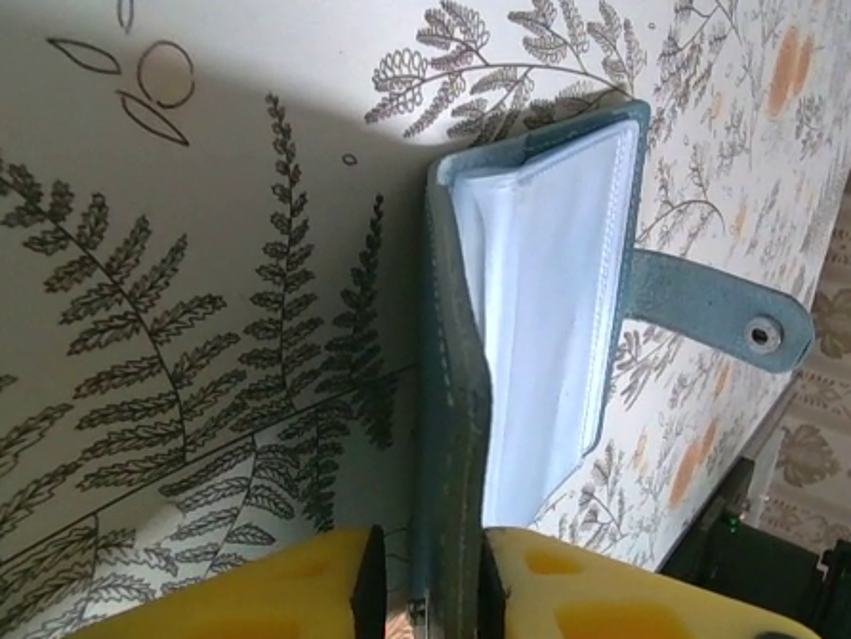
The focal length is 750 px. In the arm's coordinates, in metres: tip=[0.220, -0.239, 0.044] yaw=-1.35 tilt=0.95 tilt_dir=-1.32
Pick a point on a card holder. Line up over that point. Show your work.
Card holder: at (458, 403)
Where the gripper would land: (253, 467)
Error right in the image ≈ -0.002 m
Error up in the image ≈ 0.027 m
Image right, in the arm's axes = (cos(yaw), sin(yaw)) = (cos(-1.35), sin(-1.35)) = (0.219, -0.976)
Image up, in the arm's axes = (-sin(yaw), cos(yaw)) = (0.976, 0.219)
Move = error right × image right + error up × image up = -0.002 × (0.219, -0.976) + 0.027 × (0.976, 0.219) = (0.026, 0.008) m
Target = tip + move = (0.220, -0.239) + (0.026, 0.008) = (0.246, -0.231) m
Distance to move = √(0.026² + 0.008²) = 0.027 m
Lined up to begin with (within 0.02 m)? 0.027 ≥ 0.02, so no
